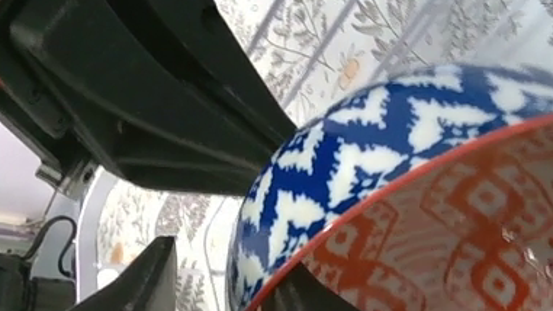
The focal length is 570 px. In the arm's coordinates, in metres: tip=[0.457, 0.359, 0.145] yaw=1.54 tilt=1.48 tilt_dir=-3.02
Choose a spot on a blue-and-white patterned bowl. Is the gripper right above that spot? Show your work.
Blue-and-white patterned bowl: at (391, 131)
Spot straight below the gripper: (374, 283)
Offset right in the picture ≈ 0.060 m
Offset up in the picture ≈ 0.003 m
Picture right, in the arm's axes = (cos(yaw), sin(yaw)) = (cos(1.54), sin(1.54)) = (0.031, 1.000)
Picture up, in the arm's axes = (-sin(yaw), cos(yaw)) = (-1.000, 0.031)
Move = offset right · picture right + offset up · picture up = 0.060 · (0.031, 1.000) + 0.003 · (-1.000, 0.031) = (-0.001, 0.060) m
Target = tip + move = (0.457, 0.359) + (-0.001, 0.060) = (0.456, 0.419) m
Length of the move = √((-0.001)² + 0.060²) = 0.060 m
Lined up (within 0.02 m)? 0.060 ≥ 0.02, so no
